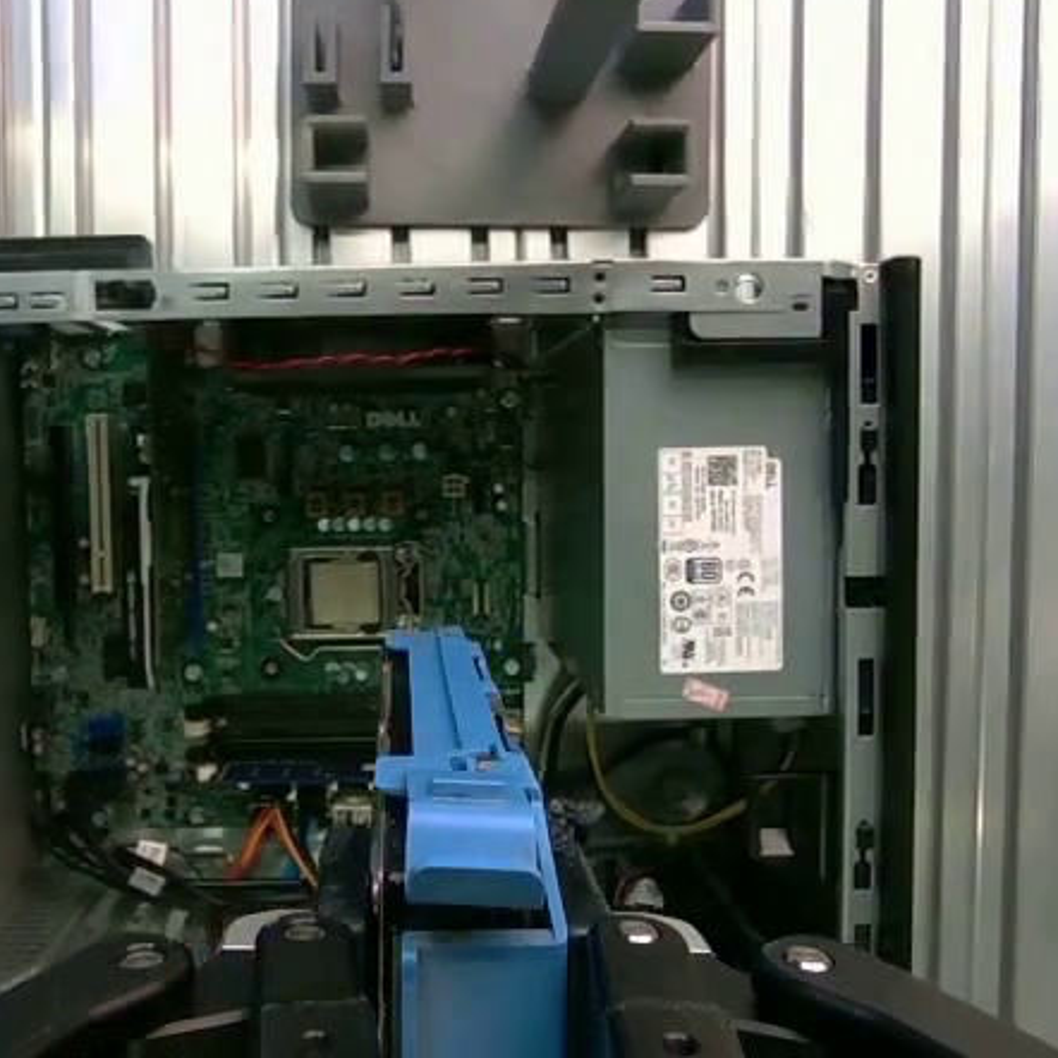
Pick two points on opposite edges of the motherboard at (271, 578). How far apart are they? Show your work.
Real size ≈ 24.4 cm
Endpoints: (29, 583), (524, 574)
Size in the image = sqrt((524 - 29)^2 + (583 - 574)^2) = 495 px
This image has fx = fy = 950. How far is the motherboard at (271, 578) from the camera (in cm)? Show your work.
Depth = focal length * real size / size in the image = 950 * 24.4 / 495 = 46.8 cm
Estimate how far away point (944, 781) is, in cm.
48.9
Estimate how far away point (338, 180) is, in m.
0.428
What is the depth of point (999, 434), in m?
0.479
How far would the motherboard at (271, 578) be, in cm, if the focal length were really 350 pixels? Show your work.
Depth = focal length * real size / size in the image = 350 * 24.4 / 495 = 17.3 cm
